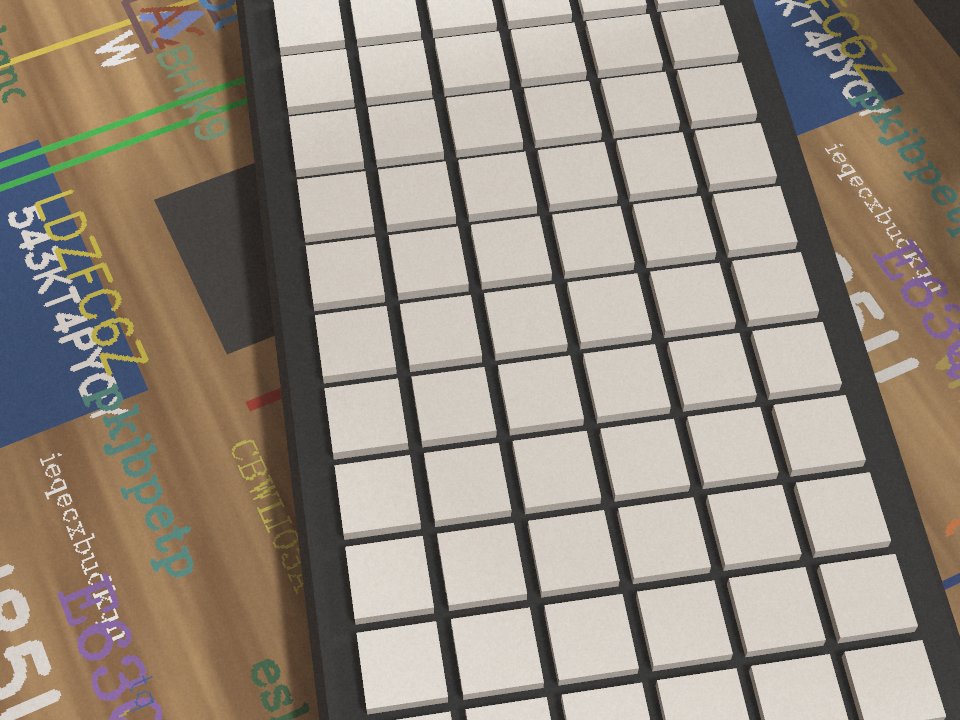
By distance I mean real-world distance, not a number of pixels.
<question>Find the distance between point 183,590 and point 603,244. Roughly is fine.</question>
<answer>About 0.12 m.</answer>
<question>What's the depth to point 603,244? Roughly is fine.</question>
<answer>About 0.39 m.</answer>
<question>Quick one: depth of point 664,434? Roughly is fine.</question>
<answer>About 0.36 m.</answer>
<question>How big is the depth gap between point 330,138 and point 446,584? Roughly is fine.</question>
<answer>About 0.06 m.</answer>
